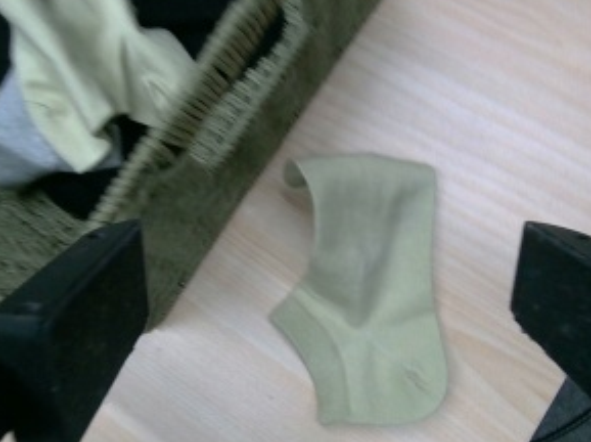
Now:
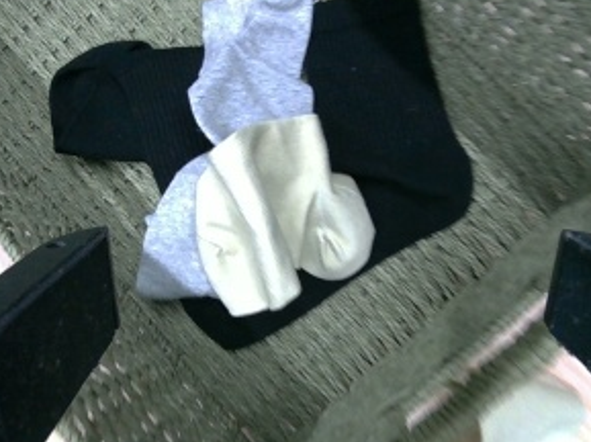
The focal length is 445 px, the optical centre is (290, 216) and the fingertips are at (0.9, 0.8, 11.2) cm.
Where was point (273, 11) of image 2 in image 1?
out of view
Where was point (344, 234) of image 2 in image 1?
[164, 71]
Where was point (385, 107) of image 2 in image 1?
out of view
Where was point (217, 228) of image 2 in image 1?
[39, 89]
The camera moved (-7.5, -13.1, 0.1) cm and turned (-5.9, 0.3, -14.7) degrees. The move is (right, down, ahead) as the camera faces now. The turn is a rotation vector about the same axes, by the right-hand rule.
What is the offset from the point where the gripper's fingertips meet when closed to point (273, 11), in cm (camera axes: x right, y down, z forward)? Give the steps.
In image 1: out of view, so can't triangulate
Depth ≈ 25.1 cm
Right of the camera = (x − centre x) × depth ÷ focal length = (273 − 290) × 25.1 ÷ 445 = -1.0 cm
Down from the camera = (y − centre y) × depth ÷ focal length = (11 − 216) × 25.1 ÷ 445 = -11.6 cm
Offset = (right, down, depth) − fingertips = (-1.0, -11.6, 25.1) − (0.9, 0.8, 11.2) = (-1.9, -12.4, 13.9) cm
Between the fingers? no
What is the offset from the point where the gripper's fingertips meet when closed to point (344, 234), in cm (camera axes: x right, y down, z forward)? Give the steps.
In image 1: (164, 71)
Lens distortion: small
Without the rotation = (164, 71) rotated by (5.9, -0.3, 14.7) degrees = (205, -11)
Parallax in y = -11 − 234 = -245 px
Pixels from centre = -11 − 216 = -227 px
Depth = (focal length × move down − pixels from centre × move ahead) ÷ parallax = (445 × (-13.1) − (-227) × 0.1) ÷ (-245) = (-5829.5 − (-22.7)) ÷ (-245) = -5806.8 ÷ (-245) = 23.7 cm
Right of the camera = (x − centre x) × depth ÷ focal length = (344 − 290) × 23.7 ÷ 445 = 2.9 cm
Down from the camera = (y − centre y) × depth ÷ focal length = (234 − 216) × 23.7 ÷ 445 = 1.0 cm
Offset = (right, down, depth) − fingertips = (2.9, 1.0, 23.7) − (0.9, 0.8, 11.2) = (2.0, 0.2, 12.5) cm
Between the fingers? no
